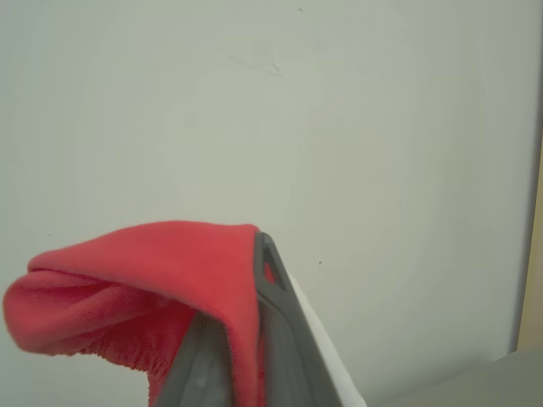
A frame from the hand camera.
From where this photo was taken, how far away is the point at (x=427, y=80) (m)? Approximately 0.53 m.
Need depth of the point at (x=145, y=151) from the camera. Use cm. Approximately 37 cm.
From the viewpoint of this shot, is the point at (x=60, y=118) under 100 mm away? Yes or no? No.
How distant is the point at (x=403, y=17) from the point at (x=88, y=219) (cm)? Approximately 51 cm.
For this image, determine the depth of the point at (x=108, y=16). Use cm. Approximately 34 cm.
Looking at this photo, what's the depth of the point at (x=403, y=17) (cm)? Approximately 49 cm.
